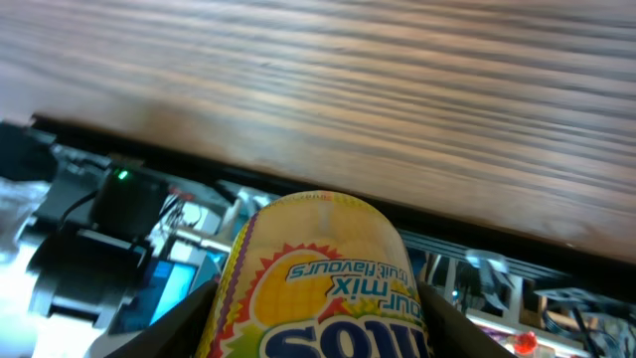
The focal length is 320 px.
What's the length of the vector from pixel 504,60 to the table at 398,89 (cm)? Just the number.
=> 3.9
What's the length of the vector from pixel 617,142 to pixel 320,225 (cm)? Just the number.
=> 12.1
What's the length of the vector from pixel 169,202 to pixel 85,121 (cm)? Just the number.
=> 11.3
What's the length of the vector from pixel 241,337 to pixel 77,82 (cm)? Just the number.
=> 24.6
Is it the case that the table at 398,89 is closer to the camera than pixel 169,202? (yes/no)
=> Yes
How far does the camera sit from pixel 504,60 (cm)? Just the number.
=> 10.1
